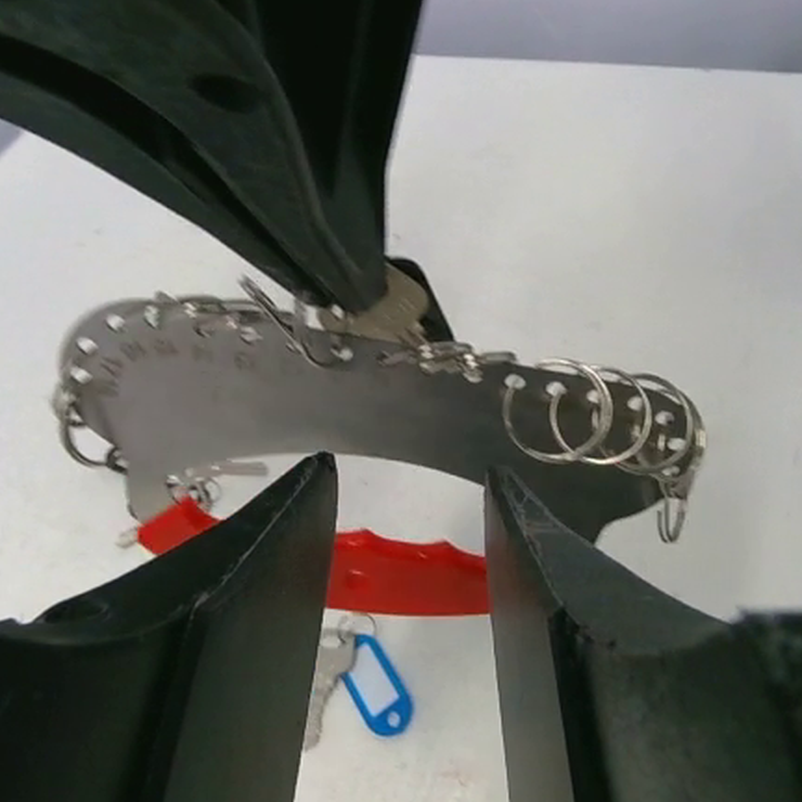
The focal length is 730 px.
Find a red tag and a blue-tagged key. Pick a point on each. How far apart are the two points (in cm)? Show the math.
Red tag: at (383, 576), depth ≈ 19.8 cm
Blue-tagged key: at (383, 700), depth ≈ 32.0 cm
Difference across the image ≈ 8.6 cm
Depth difference = 32.0 - 19.8 = 12.2 cm
Total distance = sqrt(difference across the image^2 + depth difference^2) = sqrt(8.6^2 + 12.2^2) = 14.9 cm
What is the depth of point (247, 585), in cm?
8.5
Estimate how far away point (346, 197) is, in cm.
13.0
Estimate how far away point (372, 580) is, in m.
0.20
